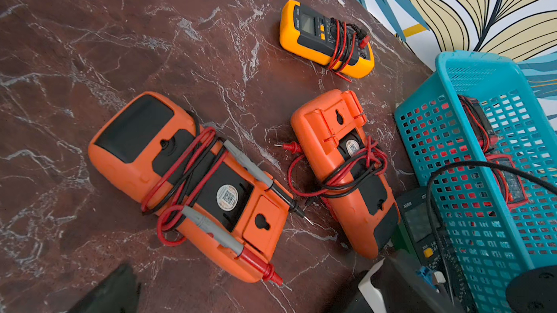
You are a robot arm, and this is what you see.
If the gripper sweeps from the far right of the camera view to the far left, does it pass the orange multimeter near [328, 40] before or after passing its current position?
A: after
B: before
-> B: before
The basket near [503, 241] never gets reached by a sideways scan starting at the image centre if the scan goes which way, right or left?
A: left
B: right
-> A: left
